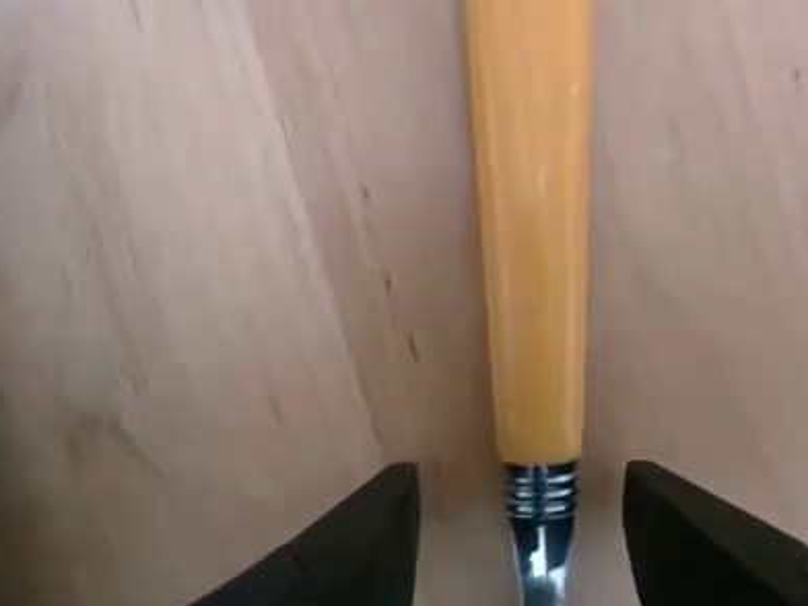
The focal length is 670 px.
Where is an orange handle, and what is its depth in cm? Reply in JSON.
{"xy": [528, 34], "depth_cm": 8.2}
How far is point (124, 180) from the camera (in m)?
0.09
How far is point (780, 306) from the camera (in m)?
0.10
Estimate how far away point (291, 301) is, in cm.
9.4
